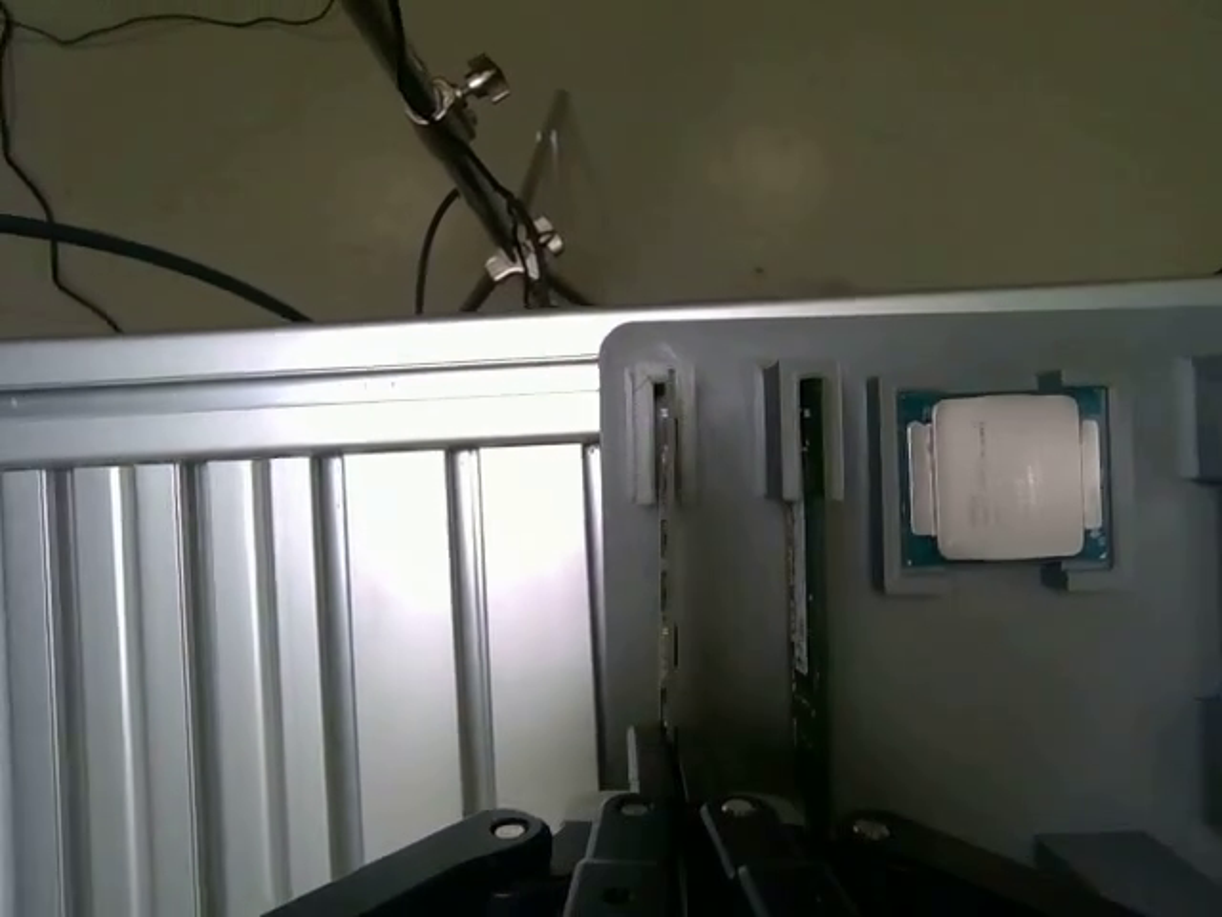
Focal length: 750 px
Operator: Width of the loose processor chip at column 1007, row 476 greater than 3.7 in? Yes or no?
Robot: No
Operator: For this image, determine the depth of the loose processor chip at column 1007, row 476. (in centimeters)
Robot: 19.2 cm or so.
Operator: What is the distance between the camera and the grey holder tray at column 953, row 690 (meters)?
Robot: Estimated at 0.205 m.
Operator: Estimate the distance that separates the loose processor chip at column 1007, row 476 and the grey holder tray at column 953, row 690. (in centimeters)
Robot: Approximately 6.1 cm.
